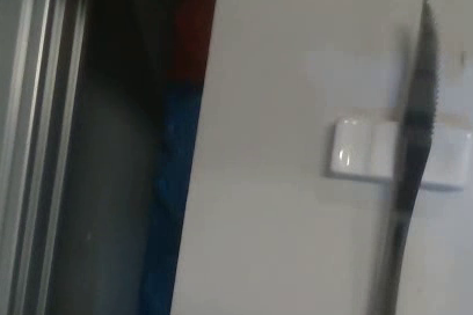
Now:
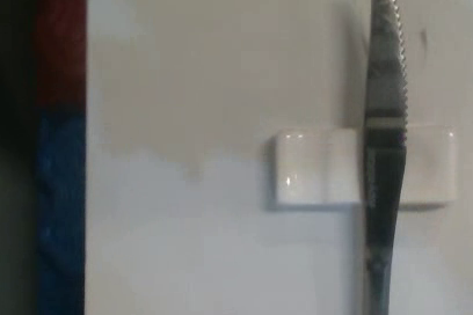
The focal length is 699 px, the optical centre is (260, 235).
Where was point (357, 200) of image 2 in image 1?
[390, 176]
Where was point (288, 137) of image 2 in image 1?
[345, 122]
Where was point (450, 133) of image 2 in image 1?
[468, 134]
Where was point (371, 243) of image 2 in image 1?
[396, 211]
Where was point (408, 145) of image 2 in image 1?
[434, 138]
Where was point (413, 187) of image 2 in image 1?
[434, 171]
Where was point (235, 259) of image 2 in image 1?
[294, 211]
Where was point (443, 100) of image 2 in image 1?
[470, 108]
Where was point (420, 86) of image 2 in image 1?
[453, 95]
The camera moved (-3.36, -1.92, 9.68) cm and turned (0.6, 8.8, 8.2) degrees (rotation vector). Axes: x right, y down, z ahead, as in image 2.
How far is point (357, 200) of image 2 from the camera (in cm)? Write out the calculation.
Match in image 1: (390, 176)
Lens distortion: small
Corrected for the turn = (390, 176) rotated by (-0.6, -8.8, -8.2) degrees = (272, 174)
Shift in x = 272 - 357 = -85 px
Pixels from centre = 272 - 260 = 12 px
Depth = (focal length * move right - pixels from centre * move ahead) / shift = (699 * (-3.36) - 12 * 9.68) / (-85) = (-2348.64 - 116.16) / (-85) = -2464.8 / (-85) = 29.0 cm
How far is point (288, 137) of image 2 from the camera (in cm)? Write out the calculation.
Match in image 1: (345, 122)
Lens distortion: small
Corrected for the turn = (345, 122) rotated by (-0.6, -8.8, -8.2) degrees = (221, 127)
Shift in x = 221 - 288 = -67 px
Pixels from centre = 221 - 260 = -39 px
Depth = (focal length * move right - pixels from centre * move ahead) / shift = (699 * (-3.36) - (-39) * 9.68) / (-67) = (-2348.64 - (-377.52)) / (-67) = -1971.12 / (-67) = 29.4 cm
